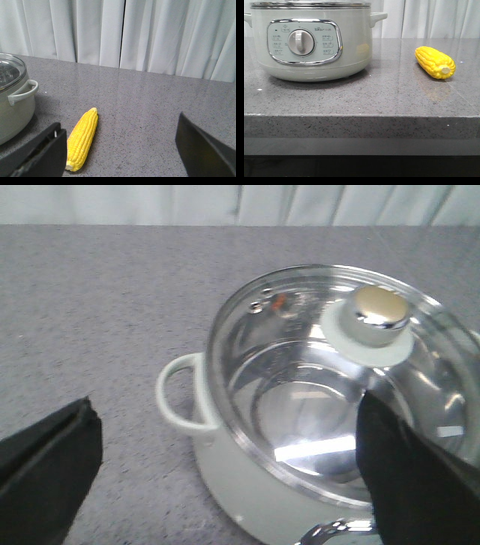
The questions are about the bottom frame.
So how far is the surface at [89, 320] from the silver knob at [380, 316] (cm)? Leave out the unit. 38.2
So how far is the side handle at [180, 402] from the surface at [213, 518] (cm)? Leave out the unit. 13.1
So how far is the surface at [429, 338] from the surface at [431, 216] (cm)? Leave out the unit. 52.6
So how far is the surface at [224, 529] from the surface at [7, 385] (cm)? Leave out the unit. 28.5
I need to know if the silver knob at [380, 316] is closer than 56 cm to the camera. (yes/no) yes
Of the side handle at [180, 402] and the surface at [67, 533], is the latter farther from the camera? (yes/no) no
checking depth order, the surface at [429, 338] or the surface at [431, 216] nearer the camera? surface at [429, 338]
